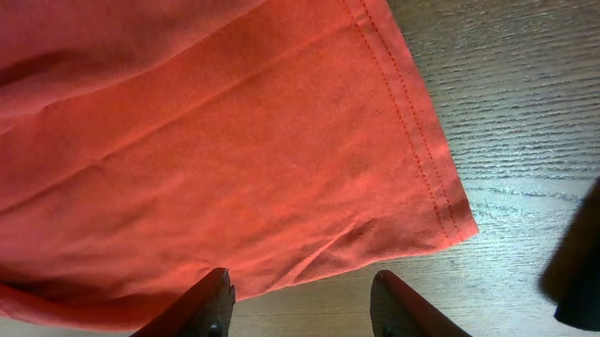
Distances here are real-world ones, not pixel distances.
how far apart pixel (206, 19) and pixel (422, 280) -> Roughly 18.5 centimeters in a straight line.
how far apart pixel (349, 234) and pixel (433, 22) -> Roughly 11.4 centimeters in a straight line.
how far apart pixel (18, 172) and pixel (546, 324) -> Roughly 34.0 centimeters in a straight line.
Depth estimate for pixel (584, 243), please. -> Around 16.8 centimeters.
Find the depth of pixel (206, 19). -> 13.6 centimeters.
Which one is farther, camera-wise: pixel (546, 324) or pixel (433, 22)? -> Pixel (546, 324) is the farther one.
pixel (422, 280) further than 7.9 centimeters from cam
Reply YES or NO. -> YES
